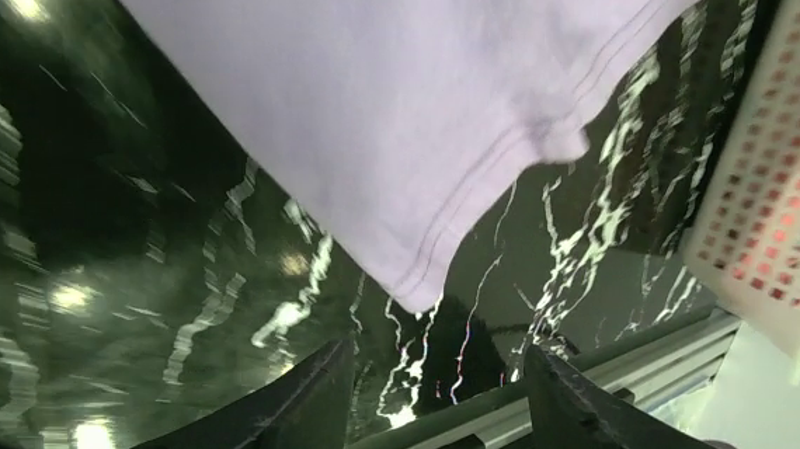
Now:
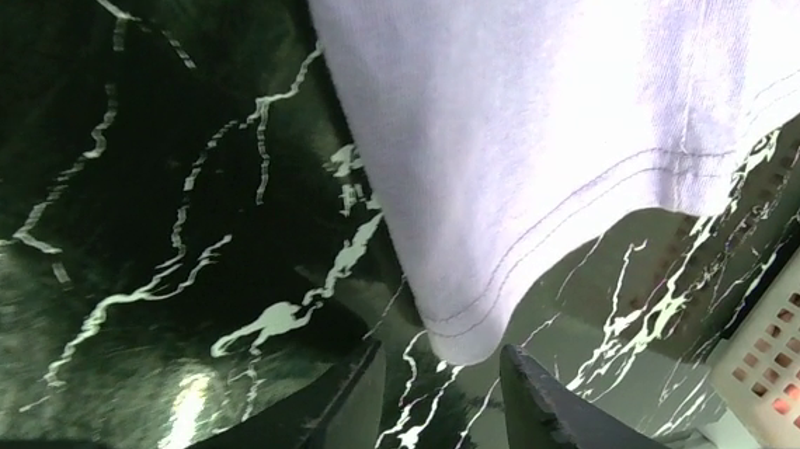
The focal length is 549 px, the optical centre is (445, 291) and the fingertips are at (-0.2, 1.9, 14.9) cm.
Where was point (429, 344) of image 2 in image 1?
[399, 305]
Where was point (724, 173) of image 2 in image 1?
[573, 127]
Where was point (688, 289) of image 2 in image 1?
[623, 201]
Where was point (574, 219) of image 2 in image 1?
[476, 190]
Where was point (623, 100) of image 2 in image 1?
[478, 102]
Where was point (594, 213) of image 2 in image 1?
[490, 181]
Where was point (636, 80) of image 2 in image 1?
[481, 88]
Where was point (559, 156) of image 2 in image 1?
[443, 154]
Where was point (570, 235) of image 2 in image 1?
[477, 203]
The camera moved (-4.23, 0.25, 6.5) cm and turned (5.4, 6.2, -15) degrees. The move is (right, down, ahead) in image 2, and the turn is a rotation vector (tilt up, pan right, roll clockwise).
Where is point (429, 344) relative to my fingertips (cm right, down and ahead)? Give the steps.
In image 1: (399, 305)
Lens distortion: small
Without the rotation = (399, 305) rotated by (-5.4, -6.2, 15) degrees = (330, 337)
Shift in x = 330 - 429 = -99 px
Pixels from centre = 330 - 445 = -115 px
Depth = (focal length · move right - pixels from centre · move ahead) / shift = (549 · (-4.23) - (-115) · 6.5) / (-99) = (-2322.27 - (-747.5)) / (-99) = -1574.77 / (-99) = 15.9 cm
Right of the camera = (x - centre x) · depth / focal length = (429 - 445) · 15.9 / 549 = -0.5 cm
Down from the camera = (y - centre y) · depth / focal length = (344 - 291) · 15.9 / 549 = 1.5 cm
From the fingertips = (right, down, depth) - fingertips = (-0.5, 1.5, 15.9) - (-0.2, 1.9, 14.9) = (-0.3, -0.4, 1.0) cm
Would the fingertips close on that exact spot? maybe
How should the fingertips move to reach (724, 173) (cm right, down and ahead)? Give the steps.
In image 1: (573, 127)
Lens distortion: small
Without the rotation = (573, 127) rotated by (-5.4, -6.2, 15) degrees = (540, 214)
Shift in x = 540 - 724 = -184 px
Pixels from centre = 540 - 445 = 95 px
Depth = (focal length · move right - pixels from centre · move ahead) / shift = (549 · (-4.23) - 95 · 6.5) / (-184) = (-2322.27 - 617.5) / (-184) = -2939.77 / (-184) = 16.0 cm
Right of the camera = (x - centre x) · depth / focal length = (724 - 445) · 16.0 / 549 = 8.1 cm
Down from the camera = (y - centre y) · depth / focal length = (173 - 291) · 16.0 / 549 = -3.4 cm
From the fingertips = (right, down, depth) - fingertips = (8.1, -3.4, 16.0) - (-0.2, 1.9, 14.9) = (8.3, -5.3, 1.1) cm
Would the fingertips close on that exact spot? no
